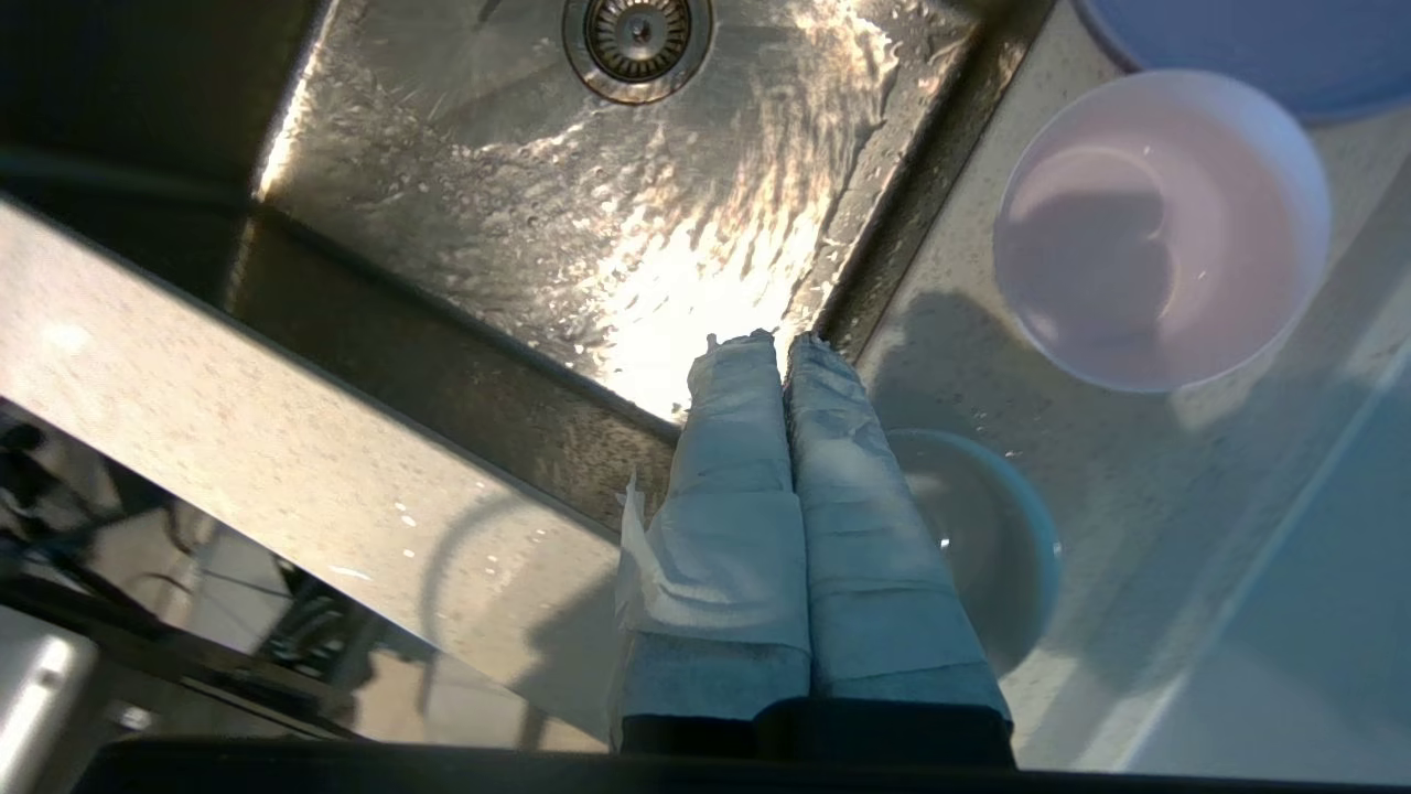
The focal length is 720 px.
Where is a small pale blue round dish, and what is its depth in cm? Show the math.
Position in the image: (991, 551)
Endpoints: (947, 432), (1042, 635)
Size in pixels = sqrt((1042 - 947)**2 + (635 - 432)**2) = 224 px
True size ~ 9.3 cm
Depth = focal length * true size / size in pixels = 720 * 9.3 / 224 = 29.9 cm
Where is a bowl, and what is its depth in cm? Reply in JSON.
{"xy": [1159, 225], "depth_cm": 30.3}
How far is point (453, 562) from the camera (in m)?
0.373
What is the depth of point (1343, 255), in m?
0.296
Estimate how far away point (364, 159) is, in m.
0.598
